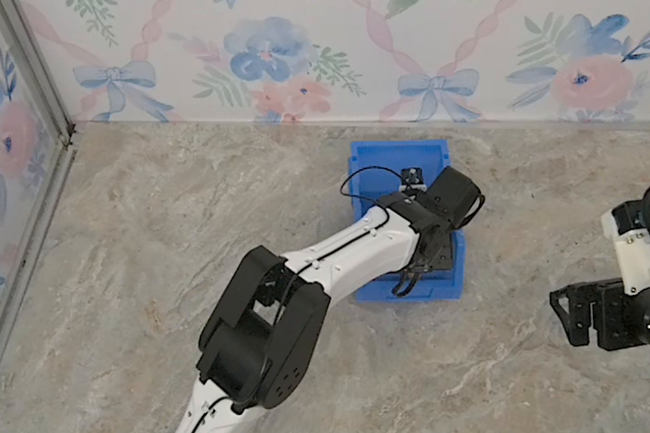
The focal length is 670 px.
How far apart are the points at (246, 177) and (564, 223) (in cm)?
53.4
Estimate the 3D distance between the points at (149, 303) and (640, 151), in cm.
86.9
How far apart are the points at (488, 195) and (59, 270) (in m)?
0.699
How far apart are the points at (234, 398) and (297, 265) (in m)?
0.133
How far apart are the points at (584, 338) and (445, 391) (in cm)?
27.3
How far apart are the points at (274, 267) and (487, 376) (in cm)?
44.0
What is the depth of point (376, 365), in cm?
94.3
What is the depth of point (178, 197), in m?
1.128
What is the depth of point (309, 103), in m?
1.223
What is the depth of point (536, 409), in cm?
90.3
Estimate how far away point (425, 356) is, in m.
0.949
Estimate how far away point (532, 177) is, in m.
1.156
